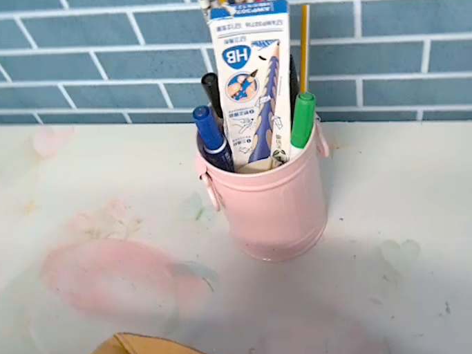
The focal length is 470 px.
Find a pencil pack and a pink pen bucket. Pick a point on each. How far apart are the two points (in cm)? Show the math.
Pencil pack: pixel (248, 28), depth ≈ 29.4 cm
Pink pen bucket: pixel (271, 203), depth ≈ 36.5 cm
Gap in the image plane ≈ 10.4 cm
Depth gap = 36.5 − 29.4 = 7.1 cm
Distance = √(gap in the image plane² + depth gap²) = √(10.4² + 7.1²) = 12.6 cm
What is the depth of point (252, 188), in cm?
35.0
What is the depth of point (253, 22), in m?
0.292
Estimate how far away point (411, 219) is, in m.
0.435
